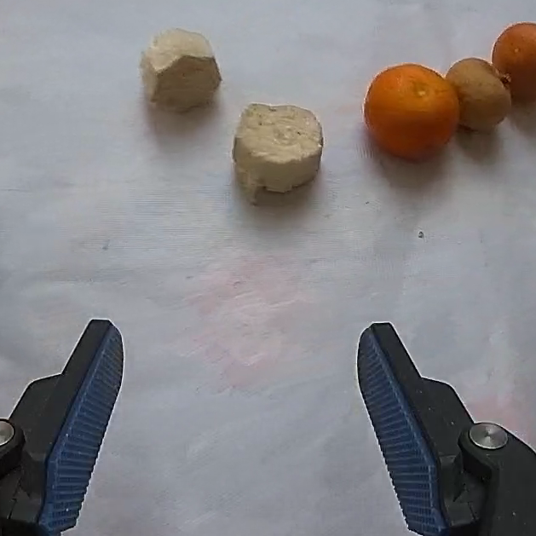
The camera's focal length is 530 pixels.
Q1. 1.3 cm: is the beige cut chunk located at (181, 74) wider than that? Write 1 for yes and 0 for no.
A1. 1

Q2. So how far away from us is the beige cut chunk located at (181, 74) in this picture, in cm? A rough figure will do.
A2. Looks like 17 cm.

